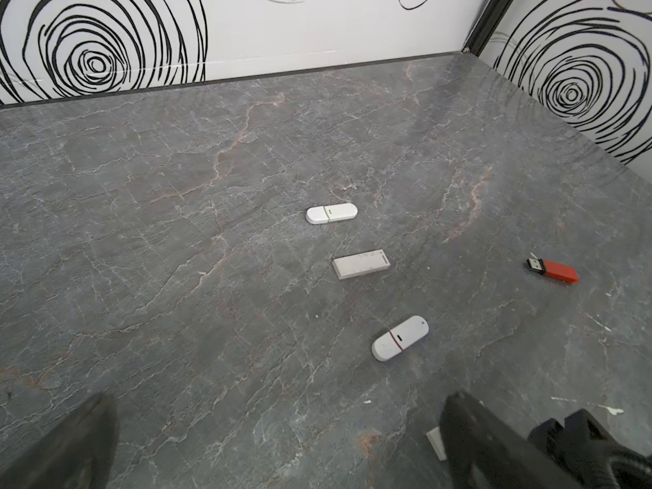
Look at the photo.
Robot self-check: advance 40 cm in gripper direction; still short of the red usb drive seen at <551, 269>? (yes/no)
No
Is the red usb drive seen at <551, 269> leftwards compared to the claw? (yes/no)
No
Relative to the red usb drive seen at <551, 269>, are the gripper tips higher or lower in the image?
Lower
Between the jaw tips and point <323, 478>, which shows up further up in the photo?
The jaw tips
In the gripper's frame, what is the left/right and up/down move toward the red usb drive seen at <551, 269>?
30.0 cm to the right, then 13.2 cm down
